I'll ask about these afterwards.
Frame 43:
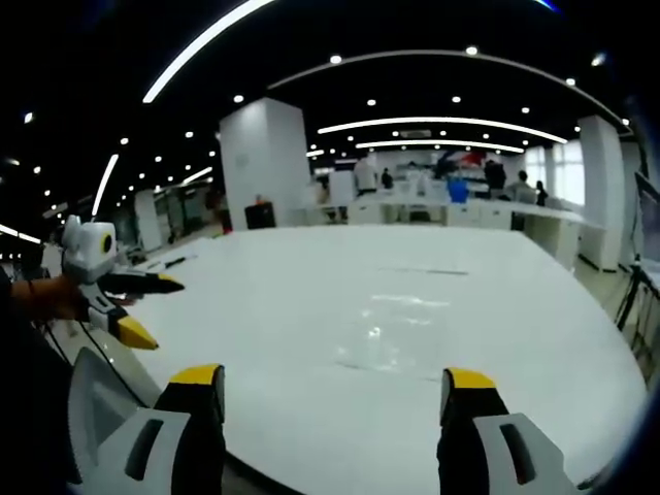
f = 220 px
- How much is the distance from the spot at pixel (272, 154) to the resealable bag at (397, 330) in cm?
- approx. 274.3 cm
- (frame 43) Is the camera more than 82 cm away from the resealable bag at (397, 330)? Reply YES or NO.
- NO
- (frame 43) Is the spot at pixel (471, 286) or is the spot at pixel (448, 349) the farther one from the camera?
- the spot at pixel (471, 286)
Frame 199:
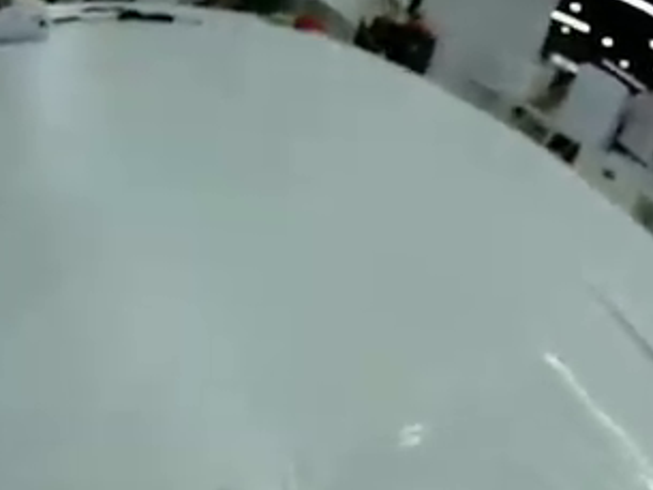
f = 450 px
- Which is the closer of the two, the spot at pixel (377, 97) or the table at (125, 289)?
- the table at (125, 289)
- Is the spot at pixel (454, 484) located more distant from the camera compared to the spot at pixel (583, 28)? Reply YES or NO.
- NO
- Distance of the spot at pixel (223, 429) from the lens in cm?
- approx. 14.6 cm
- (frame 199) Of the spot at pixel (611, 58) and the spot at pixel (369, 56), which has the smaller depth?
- the spot at pixel (369, 56)
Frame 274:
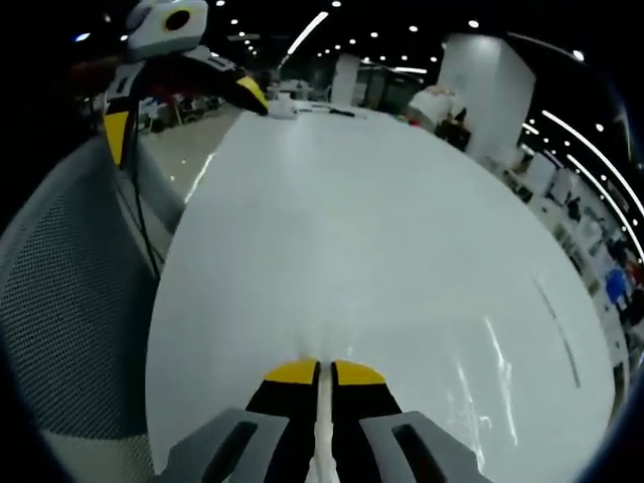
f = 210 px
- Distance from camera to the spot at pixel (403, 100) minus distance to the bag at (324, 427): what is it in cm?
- approx. 381.6 cm
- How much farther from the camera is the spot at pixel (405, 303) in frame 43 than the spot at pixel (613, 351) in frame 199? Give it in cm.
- 15.3 cm
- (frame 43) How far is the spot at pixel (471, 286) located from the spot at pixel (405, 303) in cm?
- approx. 19.6 cm
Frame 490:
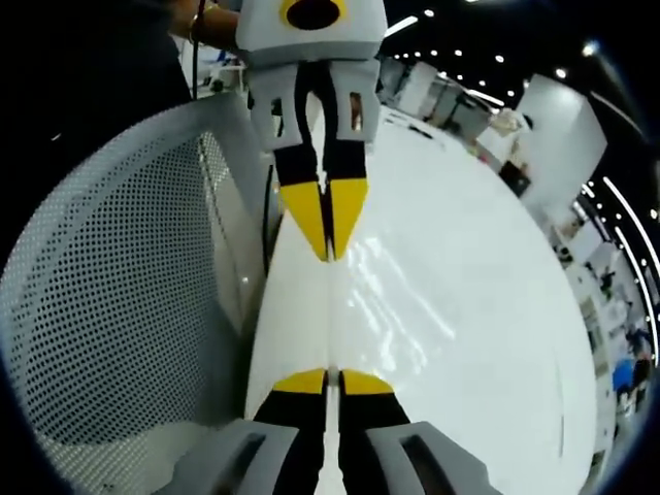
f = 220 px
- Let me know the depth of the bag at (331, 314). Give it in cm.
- approx. 20.6 cm
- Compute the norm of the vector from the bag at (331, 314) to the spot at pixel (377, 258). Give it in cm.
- approx. 10.0 cm
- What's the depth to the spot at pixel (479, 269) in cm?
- approx. 32.5 cm
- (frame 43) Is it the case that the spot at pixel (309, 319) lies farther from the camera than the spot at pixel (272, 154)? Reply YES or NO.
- NO
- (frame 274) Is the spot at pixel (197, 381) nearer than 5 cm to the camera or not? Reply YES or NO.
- NO
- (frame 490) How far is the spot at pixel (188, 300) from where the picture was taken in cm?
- approx. 14.9 cm
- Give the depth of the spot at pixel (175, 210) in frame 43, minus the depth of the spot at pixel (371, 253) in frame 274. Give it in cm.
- 446.5 cm
